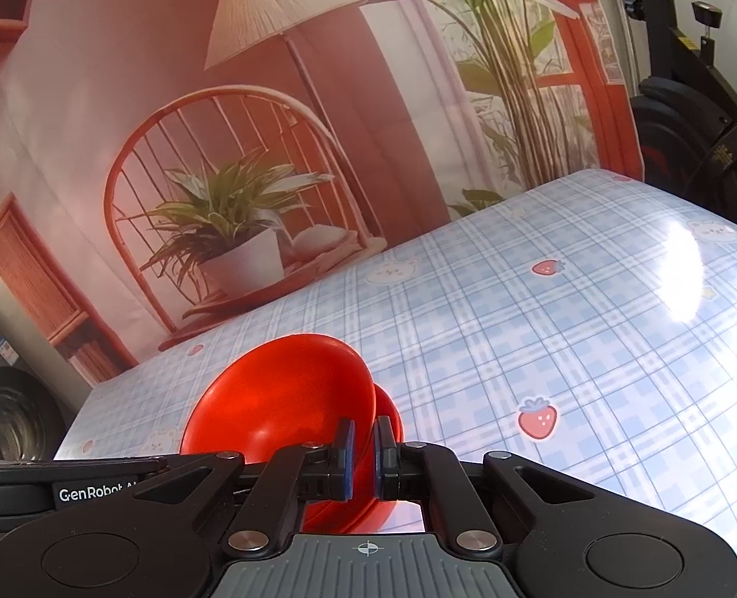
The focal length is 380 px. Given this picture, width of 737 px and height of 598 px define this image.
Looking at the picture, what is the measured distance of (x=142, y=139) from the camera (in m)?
0.480

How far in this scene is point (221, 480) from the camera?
0.074 meters

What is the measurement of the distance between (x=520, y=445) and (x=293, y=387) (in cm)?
13.5

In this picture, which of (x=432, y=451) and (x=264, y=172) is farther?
(x=264, y=172)

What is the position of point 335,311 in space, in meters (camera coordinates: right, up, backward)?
(-0.036, -0.014, -0.420)

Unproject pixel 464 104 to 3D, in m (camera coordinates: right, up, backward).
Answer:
(0.142, 0.291, -0.512)

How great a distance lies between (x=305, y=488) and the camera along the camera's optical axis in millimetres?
84

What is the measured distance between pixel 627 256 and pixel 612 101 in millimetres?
402

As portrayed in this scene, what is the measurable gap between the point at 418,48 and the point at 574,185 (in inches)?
11.15

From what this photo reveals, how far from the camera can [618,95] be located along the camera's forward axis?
0.487 meters

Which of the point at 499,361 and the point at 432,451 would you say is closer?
the point at 432,451

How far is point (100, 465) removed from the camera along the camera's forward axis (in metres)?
0.098

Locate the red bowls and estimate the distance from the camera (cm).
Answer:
[287, 403], 20.4 cm

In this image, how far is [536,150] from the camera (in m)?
0.549

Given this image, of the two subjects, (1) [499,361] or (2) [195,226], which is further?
(2) [195,226]

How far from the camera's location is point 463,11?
43.3cm

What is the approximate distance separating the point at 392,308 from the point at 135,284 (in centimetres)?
49.8

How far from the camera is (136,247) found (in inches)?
22.42
